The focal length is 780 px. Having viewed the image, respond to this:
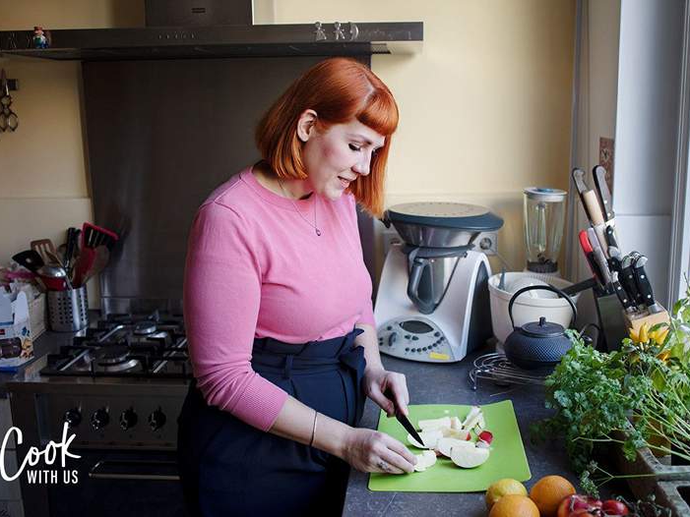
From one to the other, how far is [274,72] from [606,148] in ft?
3.15

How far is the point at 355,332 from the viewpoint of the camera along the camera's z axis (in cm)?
163

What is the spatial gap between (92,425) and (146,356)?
8.2 inches

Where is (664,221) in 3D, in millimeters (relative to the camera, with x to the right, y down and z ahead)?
(737, -85, 1794)

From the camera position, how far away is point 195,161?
2350mm

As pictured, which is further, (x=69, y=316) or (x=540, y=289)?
(x=69, y=316)

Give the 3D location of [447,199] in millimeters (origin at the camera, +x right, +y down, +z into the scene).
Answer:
(297, -173, 2269)

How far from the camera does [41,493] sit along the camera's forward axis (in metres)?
1.99

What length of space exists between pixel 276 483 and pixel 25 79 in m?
1.55

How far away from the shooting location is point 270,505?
1.47 meters

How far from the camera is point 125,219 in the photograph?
7.88 ft

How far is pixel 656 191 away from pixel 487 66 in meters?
0.63

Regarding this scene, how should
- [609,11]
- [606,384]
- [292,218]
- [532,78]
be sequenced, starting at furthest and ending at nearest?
[532,78] → [609,11] → [292,218] → [606,384]

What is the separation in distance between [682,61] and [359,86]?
79 centimetres

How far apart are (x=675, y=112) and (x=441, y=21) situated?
715mm

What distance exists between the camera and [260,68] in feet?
7.45

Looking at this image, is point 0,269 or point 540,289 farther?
point 0,269

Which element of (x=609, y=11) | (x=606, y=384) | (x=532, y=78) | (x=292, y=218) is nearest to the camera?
(x=606, y=384)

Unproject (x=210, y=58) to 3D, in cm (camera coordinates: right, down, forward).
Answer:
(-39, -58, 228)

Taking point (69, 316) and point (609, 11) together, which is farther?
point (69, 316)

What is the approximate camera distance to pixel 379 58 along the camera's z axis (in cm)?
221

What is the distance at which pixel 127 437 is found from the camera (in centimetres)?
193

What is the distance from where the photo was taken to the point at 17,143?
240cm
